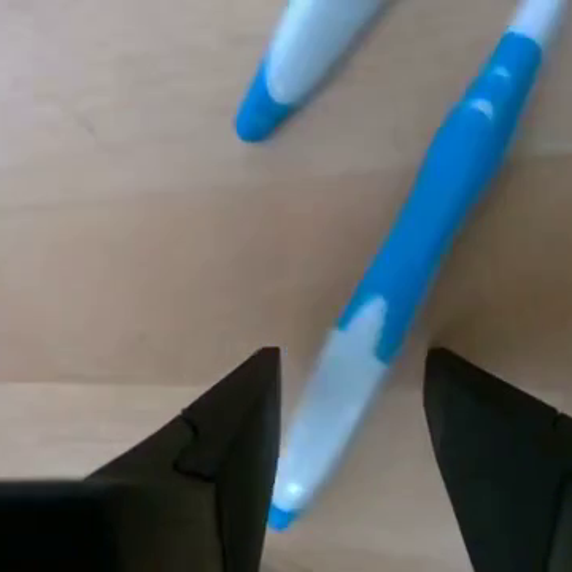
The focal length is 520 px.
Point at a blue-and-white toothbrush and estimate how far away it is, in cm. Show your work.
Pixel: (321, 24)
Opposite edges: (274, 36), (324, 77)
Size in pixels = √((324 - 274)² + (77 - 36)²) = 65 px
Actual size ≈ 1.2 cm
Distance from the camera = focal length · actual size / size in pixels = 520 · 1.2 / 65 = 9.6 cm
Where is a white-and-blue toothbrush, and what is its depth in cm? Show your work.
Pixel: (474, 137)
Opposite edges: (384, 245), (434, 272)
Size in pixels = √((434 - 384)² + (272 - 245)²) = 57 px
Actual size ≈ 1.0 cm
Distance from the camera = focal length · actual size / size in pixels = 520 · 1.0 / 57 = 9.1 cm
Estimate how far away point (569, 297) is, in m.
0.10
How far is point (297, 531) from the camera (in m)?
0.13
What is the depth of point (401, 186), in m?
0.10
